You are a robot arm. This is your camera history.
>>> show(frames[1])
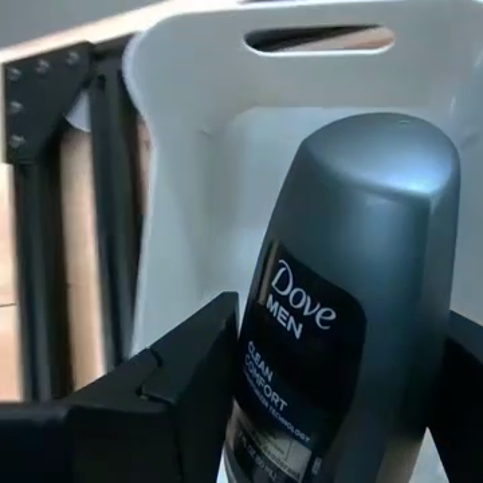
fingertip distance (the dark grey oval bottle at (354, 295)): 4.3 centimeters.
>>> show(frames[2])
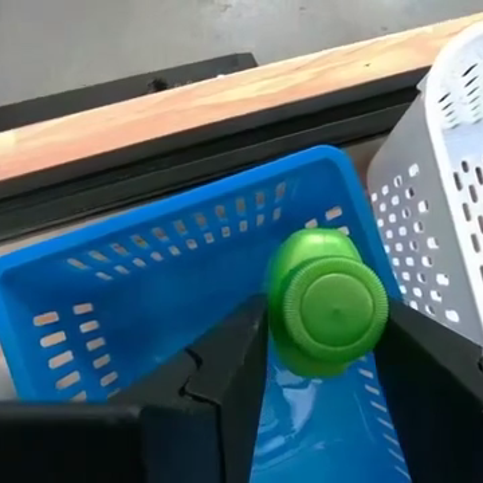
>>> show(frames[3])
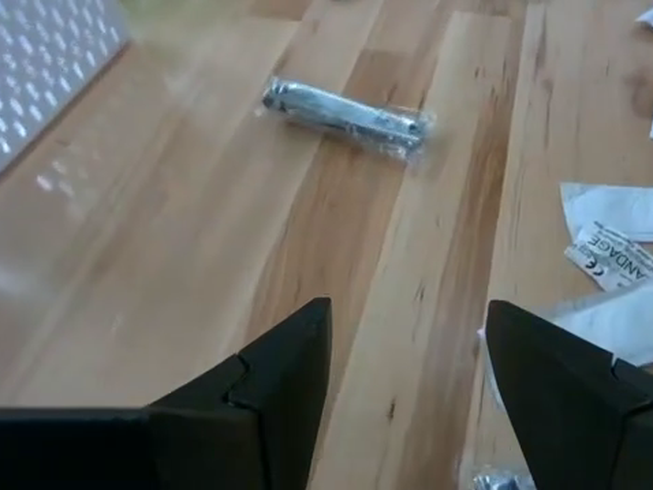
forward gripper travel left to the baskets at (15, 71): 11.6 centimeters.
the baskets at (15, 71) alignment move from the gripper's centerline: Left by 17.0 centimeters, then up by 6.3 centimeters.
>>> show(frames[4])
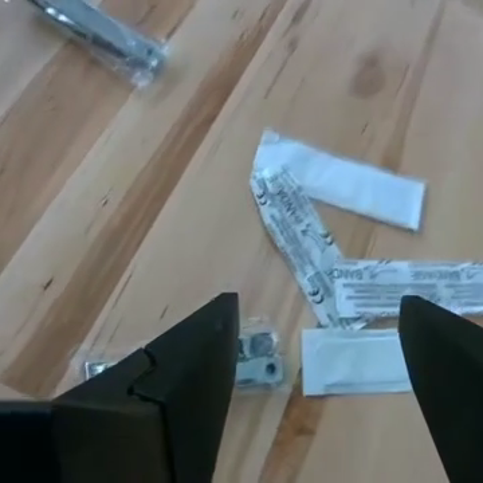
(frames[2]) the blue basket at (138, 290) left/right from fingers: Left by 6.9 centimeters.
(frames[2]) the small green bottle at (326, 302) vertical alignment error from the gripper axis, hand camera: Up by 1.4 centimeters.
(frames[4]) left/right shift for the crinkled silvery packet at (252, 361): Left by 2.3 centimeters.
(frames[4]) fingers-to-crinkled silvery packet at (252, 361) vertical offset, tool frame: Down by 5.4 centimeters.
